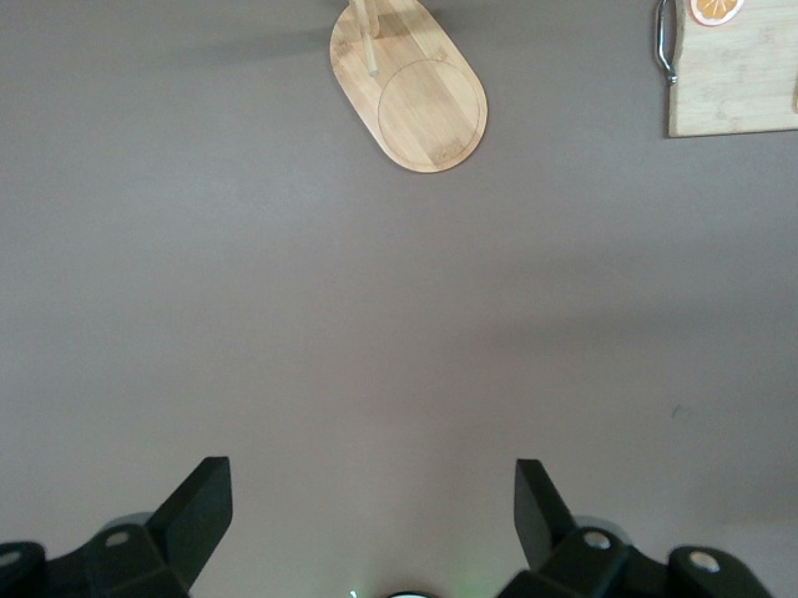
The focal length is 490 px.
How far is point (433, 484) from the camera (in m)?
0.666
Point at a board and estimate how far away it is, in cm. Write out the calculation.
Location: (422, 106)
Opposite edges: (359, 115), (456, 48)
Span in the image = √((456 − 359)² + (115 − 48)²) = 118 px
Actual span ≈ 13.4 cm
Depth = focal length × actual span / span in the image = 490 × 13.4 / 118 = 55.6 cm
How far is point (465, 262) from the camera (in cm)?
60.9
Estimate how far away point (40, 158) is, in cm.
59.9
